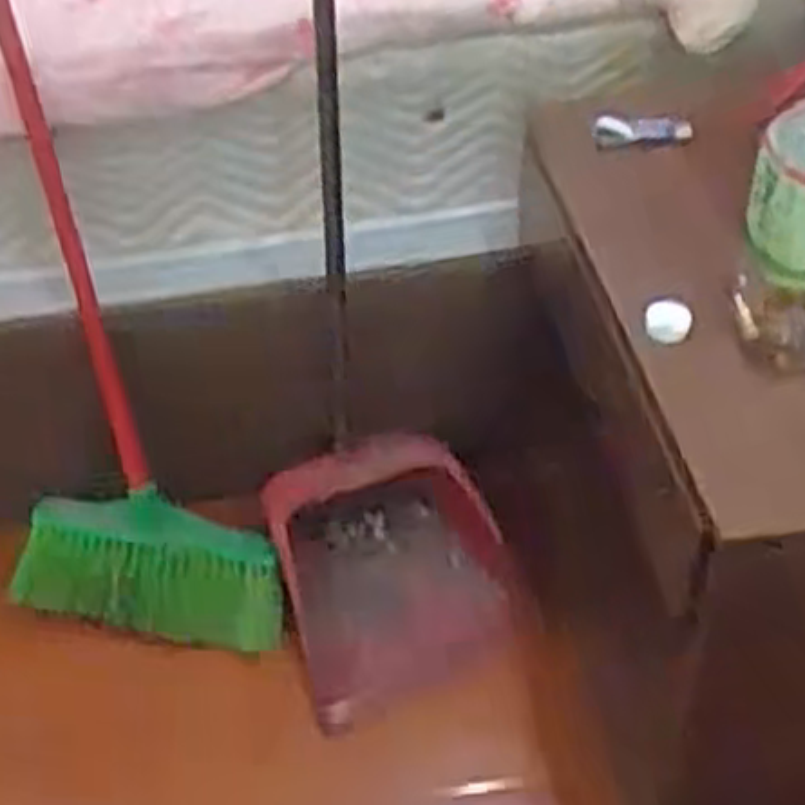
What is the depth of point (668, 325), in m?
0.930
